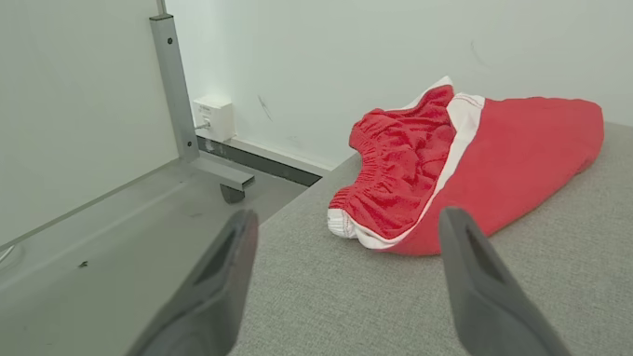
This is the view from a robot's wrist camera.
1. Checking: how far is the point at [387, 324] from the garment @ [483, 164]? No need to be exact. Reply in plain English.
About 178 mm apart.
2. Checking: how far is the point at [38, 273] from the point at [533, 250]? No need to be exact. Reply in plain English.
About 908 mm apart.
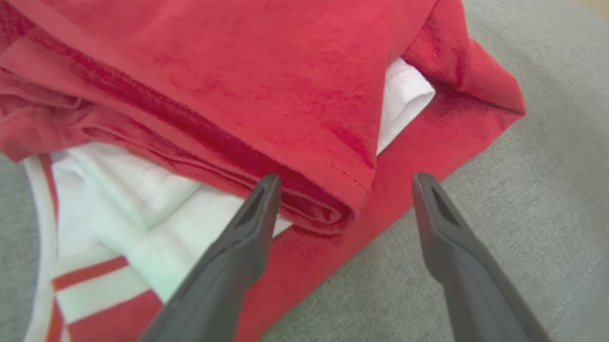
3. Checking: how far is the point at [532, 292] from the point at [185, 71]? No need to be exact. Reply in plain English.
About 169 mm apart.
4. Checking: how far is the point at [470, 104] from the point at [396, 303]? No need to be exact. Reply in plain English.
About 124 mm apart.
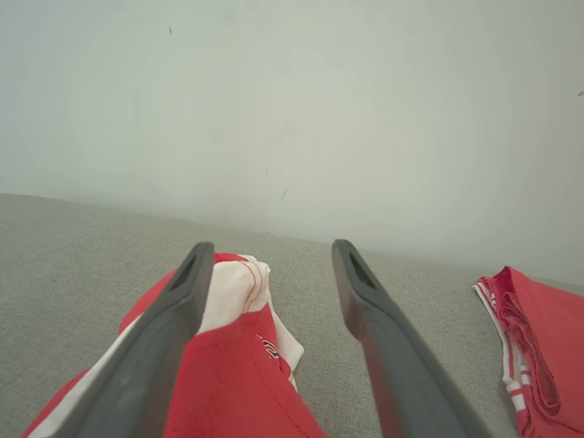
5. Checking: how far is the point at [149, 126] from the point at [355, 93]? No need to be exact. Reply in plain English.
About 357 mm apart.
6. Checking: how far is the point at [564, 347] from the point at [118, 198]? No need to be exact. Reply in plain English.
About 715 mm apart.
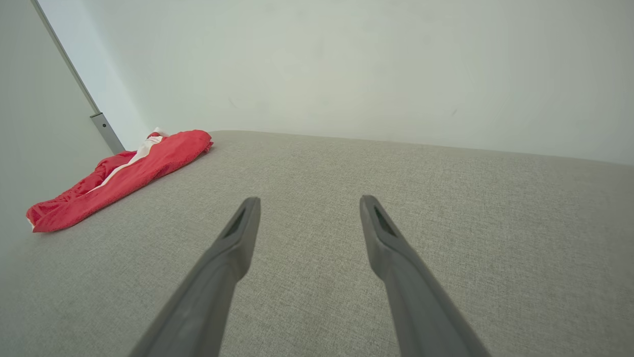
7. Checking: how far is the point at [405, 208] from the garment @ [119, 172]? No need to be exact. Reply in plain English.
About 463 mm apart.
8. Checking: how far is the point at [129, 294] from the point at [550, 347]? No need to be exact. Reply in plain English.
About 324 mm apart.
